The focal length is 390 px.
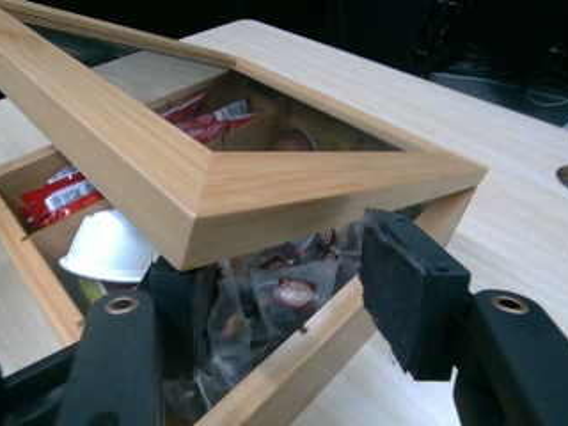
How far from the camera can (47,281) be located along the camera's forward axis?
7.08 inches

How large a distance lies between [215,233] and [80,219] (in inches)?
7.00

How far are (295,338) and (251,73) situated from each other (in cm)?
24.6

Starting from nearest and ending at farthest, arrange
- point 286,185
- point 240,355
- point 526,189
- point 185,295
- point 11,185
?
point 185,295 < point 286,185 < point 240,355 < point 11,185 < point 526,189

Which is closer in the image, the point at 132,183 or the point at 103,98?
the point at 132,183

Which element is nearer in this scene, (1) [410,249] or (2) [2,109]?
(1) [410,249]

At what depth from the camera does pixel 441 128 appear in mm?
432

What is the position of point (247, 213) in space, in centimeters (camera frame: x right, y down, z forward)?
(-0.7, 0.0, 7.6)

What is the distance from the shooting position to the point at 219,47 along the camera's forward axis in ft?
1.879

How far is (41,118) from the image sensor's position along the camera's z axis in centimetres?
10.0

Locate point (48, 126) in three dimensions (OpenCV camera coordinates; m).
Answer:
(-0.062, -0.023, 0.097)

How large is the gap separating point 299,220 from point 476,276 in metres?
0.244

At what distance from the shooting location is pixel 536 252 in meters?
0.309

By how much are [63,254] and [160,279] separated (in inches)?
7.16

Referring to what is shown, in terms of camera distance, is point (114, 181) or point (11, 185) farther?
point (11, 185)

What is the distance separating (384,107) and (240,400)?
394mm

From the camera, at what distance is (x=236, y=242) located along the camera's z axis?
7.9 cm

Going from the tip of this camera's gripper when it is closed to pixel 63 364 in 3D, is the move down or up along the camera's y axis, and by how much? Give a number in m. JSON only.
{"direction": "down", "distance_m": 0.018}

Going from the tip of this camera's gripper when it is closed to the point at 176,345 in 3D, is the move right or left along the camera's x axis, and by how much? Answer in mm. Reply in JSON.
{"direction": "left", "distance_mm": 21}

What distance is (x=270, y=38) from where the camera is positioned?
60.4 centimetres

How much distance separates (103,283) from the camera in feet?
0.645

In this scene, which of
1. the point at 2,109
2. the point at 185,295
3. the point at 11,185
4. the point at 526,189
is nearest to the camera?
the point at 185,295

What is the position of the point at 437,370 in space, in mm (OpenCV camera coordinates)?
(29, 30, 76)

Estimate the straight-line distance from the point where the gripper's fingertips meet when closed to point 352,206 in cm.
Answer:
2.0

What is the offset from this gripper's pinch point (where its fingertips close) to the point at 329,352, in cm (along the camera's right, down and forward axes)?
(2.0, 5.9, 7.0)

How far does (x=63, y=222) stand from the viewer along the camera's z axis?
21.1 centimetres

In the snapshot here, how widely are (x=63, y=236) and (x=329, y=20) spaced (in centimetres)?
176.4
